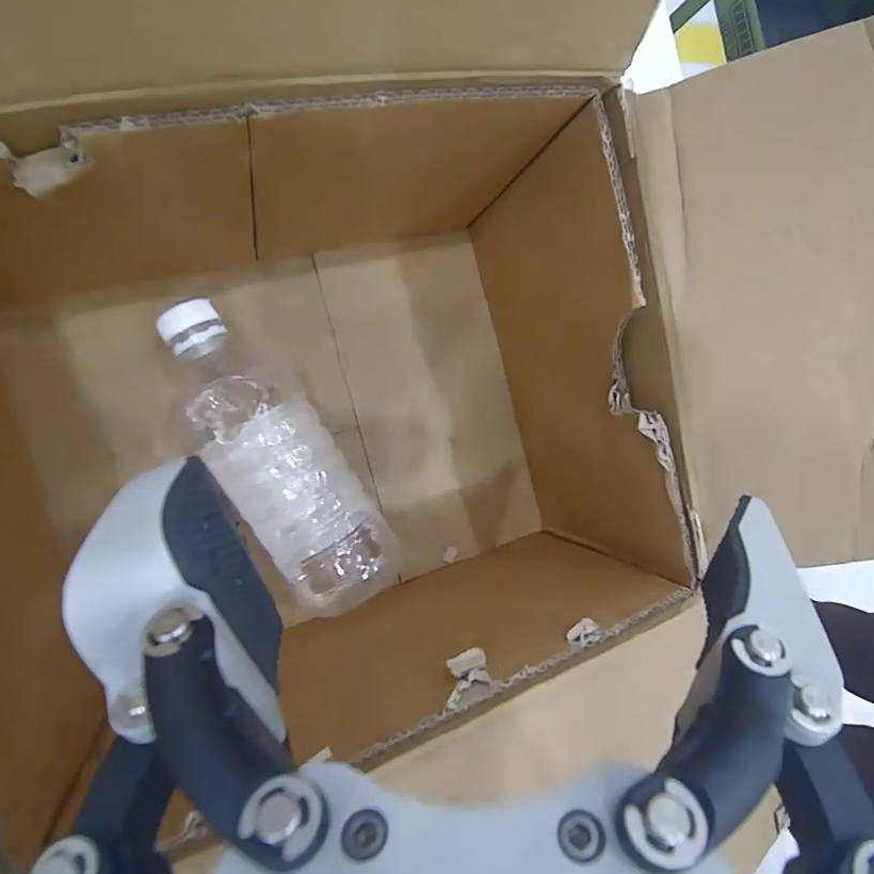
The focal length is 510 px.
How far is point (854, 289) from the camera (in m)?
0.204
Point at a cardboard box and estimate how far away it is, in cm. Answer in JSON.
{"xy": [540, 293], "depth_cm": 29.8}
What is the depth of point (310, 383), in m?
0.321
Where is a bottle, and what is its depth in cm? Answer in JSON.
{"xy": [270, 453], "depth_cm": 27.8}
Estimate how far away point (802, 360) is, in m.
0.219
